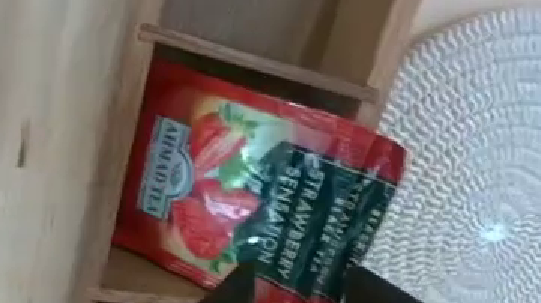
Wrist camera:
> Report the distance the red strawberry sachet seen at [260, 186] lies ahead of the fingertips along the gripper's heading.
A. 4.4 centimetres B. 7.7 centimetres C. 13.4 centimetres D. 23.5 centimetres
A
